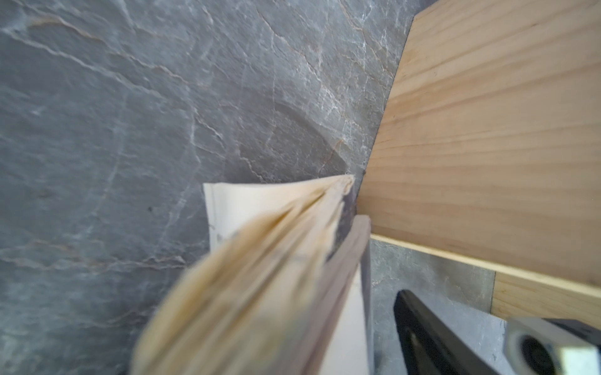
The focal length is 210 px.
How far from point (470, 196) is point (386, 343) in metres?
0.14

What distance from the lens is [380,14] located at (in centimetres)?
16.9

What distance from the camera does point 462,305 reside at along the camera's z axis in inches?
10.90

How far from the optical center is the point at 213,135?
9.7cm

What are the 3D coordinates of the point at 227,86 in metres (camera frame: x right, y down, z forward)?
(-0.037, -0.044, 0.101)

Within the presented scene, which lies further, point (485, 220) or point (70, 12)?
point (485, 220)

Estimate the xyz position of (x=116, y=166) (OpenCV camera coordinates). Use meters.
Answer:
(-0.069, -0.006, 0.078)

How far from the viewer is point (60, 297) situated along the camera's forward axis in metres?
0.07

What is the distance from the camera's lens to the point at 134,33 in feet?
0.26

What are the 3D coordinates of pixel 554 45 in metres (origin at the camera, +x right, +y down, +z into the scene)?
(0.118, -0.062, 0.099)

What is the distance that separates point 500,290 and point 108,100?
516 mm

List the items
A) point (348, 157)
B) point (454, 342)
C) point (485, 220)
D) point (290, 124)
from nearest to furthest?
point (454, 342), point (485, 220), point (290, 124), point (348, 157)

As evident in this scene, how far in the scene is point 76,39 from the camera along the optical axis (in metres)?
0.07

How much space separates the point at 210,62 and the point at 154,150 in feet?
0.15

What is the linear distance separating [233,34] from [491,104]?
5.34 inches

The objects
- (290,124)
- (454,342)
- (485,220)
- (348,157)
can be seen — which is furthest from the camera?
(348,157)

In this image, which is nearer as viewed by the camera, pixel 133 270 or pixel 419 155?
pixel 133 270

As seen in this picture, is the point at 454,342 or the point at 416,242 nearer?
the point at 454,342

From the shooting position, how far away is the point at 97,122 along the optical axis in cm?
7.5

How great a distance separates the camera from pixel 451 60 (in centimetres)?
14.3

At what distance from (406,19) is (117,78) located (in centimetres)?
22.4

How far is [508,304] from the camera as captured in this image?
333 mm

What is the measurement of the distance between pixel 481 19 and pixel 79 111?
0.713 feet
